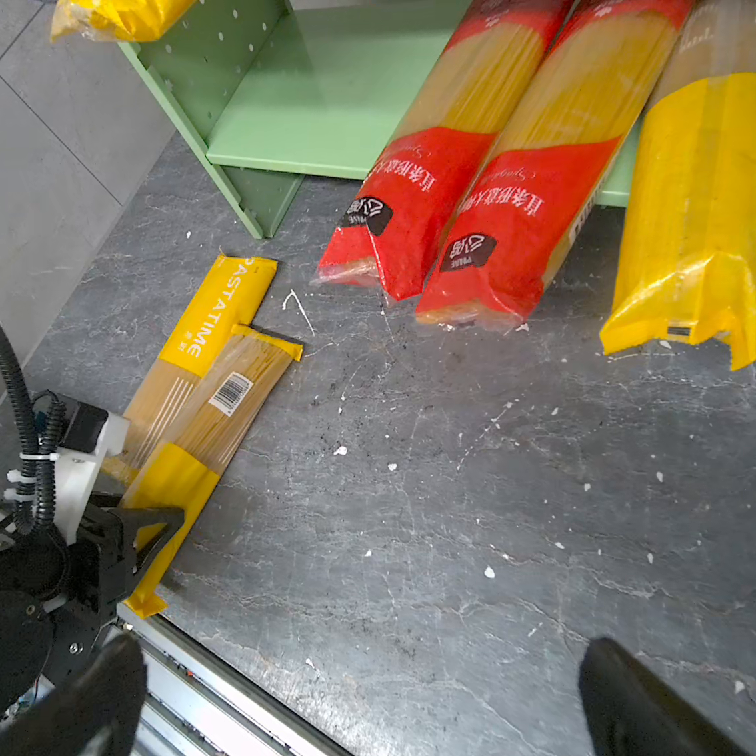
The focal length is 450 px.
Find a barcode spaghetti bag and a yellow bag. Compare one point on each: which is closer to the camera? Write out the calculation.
Barcode spaghetti bag: at (385, 243), depth: about 28.0 cm
Yellow bag: at (723, 121), depth: about 24.1 cm
Compare the depths: 24.1 < 28.0
Answer: yellow bag
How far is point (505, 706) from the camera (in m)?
0.311
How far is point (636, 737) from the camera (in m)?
0.079
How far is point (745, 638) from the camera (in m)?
0.287
